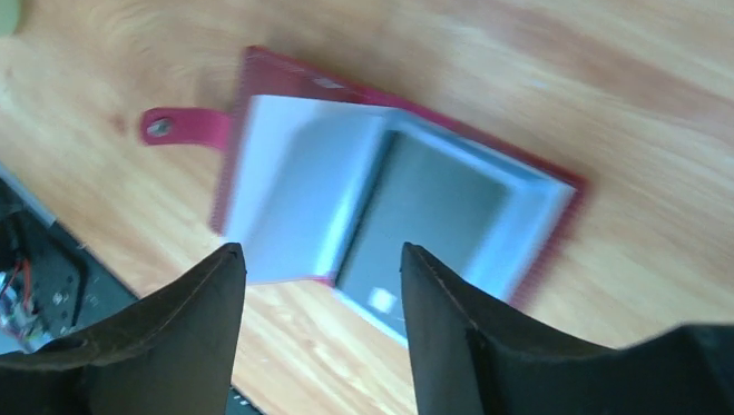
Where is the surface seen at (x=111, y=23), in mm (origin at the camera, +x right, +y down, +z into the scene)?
(-156, -113, 276)

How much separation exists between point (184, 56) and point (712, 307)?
0.265m

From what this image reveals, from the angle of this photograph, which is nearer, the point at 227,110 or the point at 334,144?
the point at 334,144

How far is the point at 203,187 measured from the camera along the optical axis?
277mm

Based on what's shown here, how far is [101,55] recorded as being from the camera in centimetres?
28.7

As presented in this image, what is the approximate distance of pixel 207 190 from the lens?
277 mm

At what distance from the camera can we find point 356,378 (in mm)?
263

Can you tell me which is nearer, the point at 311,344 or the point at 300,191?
the point at 300,191

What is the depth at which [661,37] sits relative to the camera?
16.5cm

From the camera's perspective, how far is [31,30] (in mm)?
314

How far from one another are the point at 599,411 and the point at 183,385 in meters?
0.067

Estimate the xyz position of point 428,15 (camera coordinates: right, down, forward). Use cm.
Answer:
(2.4, -7.8, 19.5)

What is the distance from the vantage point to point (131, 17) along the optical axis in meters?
0.267

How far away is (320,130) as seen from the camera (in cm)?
18.9

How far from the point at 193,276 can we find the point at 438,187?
4.52 inches

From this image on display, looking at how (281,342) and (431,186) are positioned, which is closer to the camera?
(431,186)

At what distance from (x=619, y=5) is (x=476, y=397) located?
150mm

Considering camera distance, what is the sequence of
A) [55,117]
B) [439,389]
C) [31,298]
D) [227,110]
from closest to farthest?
1. [439,389]
2. [227,110]
3. [55,117]
4. [31,298]

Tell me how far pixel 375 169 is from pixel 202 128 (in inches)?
3.89

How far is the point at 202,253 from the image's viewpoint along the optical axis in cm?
29.3

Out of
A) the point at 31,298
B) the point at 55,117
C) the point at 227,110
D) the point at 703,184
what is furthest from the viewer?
the point at 31,298

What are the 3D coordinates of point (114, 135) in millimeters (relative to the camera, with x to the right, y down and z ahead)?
(-169, -48, 302)

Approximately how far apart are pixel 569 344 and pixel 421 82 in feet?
0.486
